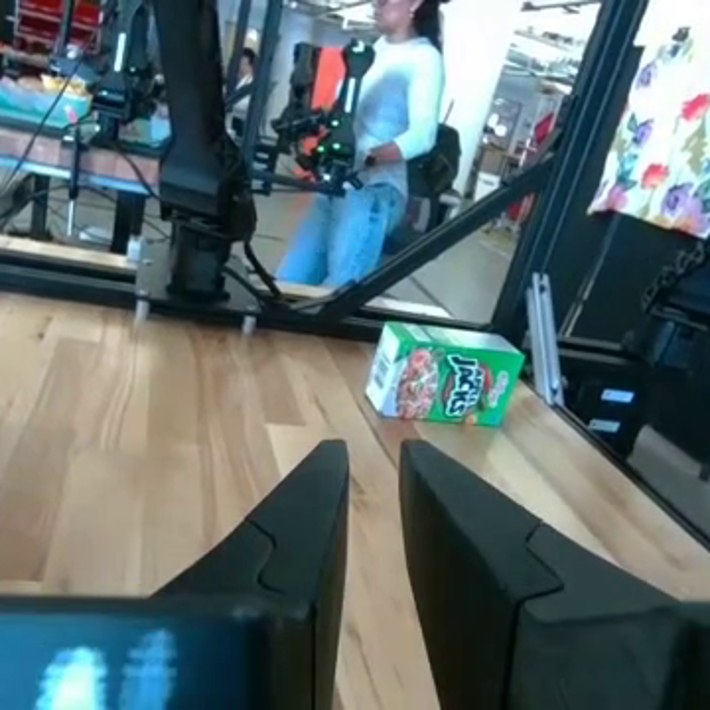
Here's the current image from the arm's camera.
At its longest, the green cereal box measures roughly 128 millimeters.
To fit around the green cereal box, the fingers should spread 79 millimeters.
The camera is separated from the green cereal box by 544 millimeters.
